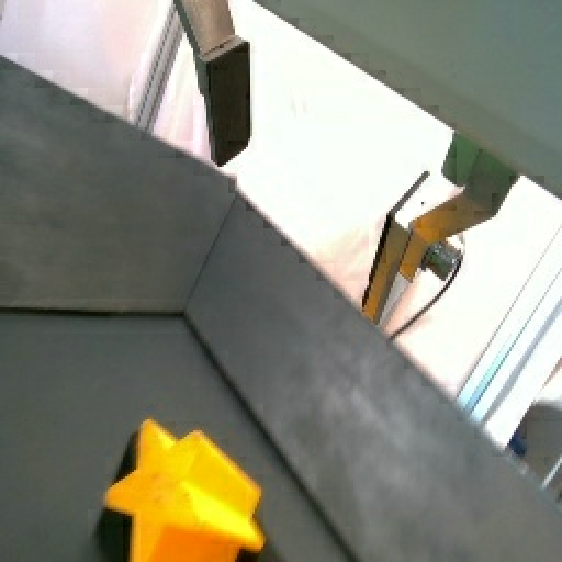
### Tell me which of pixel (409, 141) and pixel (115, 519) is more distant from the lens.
Pixel (409, 141).

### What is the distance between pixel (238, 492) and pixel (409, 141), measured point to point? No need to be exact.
About 55 cm.

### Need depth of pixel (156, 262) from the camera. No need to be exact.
About 51 cm.

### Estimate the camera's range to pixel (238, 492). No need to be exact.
About 25 cm.

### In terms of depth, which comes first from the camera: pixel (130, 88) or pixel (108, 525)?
Pixel (108, 525).

